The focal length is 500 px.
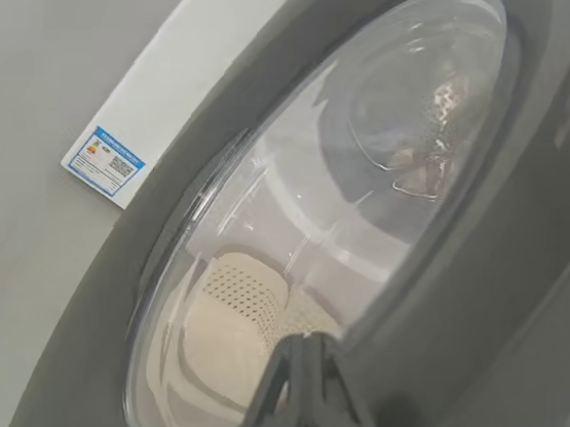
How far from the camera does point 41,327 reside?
2.152 feet

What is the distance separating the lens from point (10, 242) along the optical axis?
69.4 centimetres

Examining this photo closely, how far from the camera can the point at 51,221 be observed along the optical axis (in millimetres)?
713

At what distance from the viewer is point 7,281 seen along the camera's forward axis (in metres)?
0.663

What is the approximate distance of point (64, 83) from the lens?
0.706 m

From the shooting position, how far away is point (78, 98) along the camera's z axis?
70.0cm
